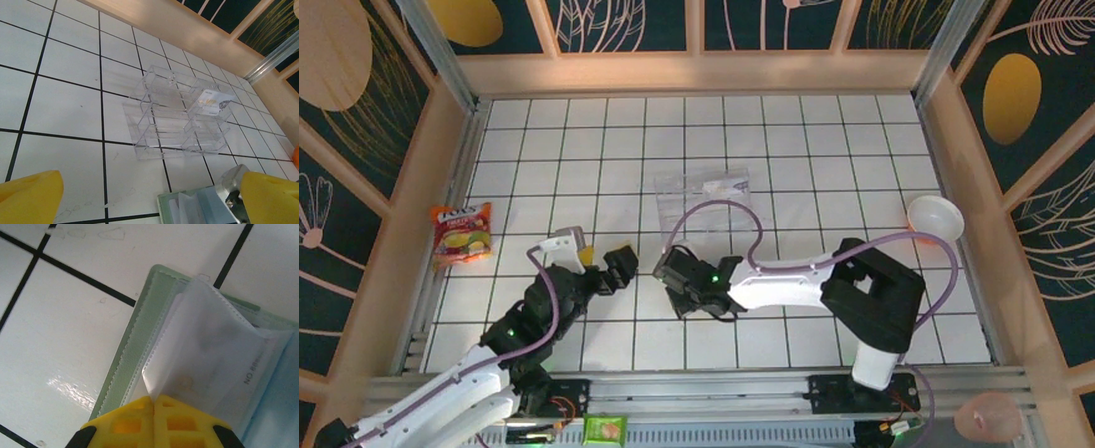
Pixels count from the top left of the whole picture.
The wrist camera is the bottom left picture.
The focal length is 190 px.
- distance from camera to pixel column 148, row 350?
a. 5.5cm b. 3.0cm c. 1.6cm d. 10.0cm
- d. 10.0cm
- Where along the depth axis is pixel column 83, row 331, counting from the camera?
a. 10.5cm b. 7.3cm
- a. 10.5cm
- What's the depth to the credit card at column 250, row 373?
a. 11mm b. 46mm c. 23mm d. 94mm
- d. 94mm
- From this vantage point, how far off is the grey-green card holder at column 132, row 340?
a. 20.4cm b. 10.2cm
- b. 10.2cm
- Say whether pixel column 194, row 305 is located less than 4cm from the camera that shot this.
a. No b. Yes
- a. No
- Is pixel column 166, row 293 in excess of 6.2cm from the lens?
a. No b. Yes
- b. Yes
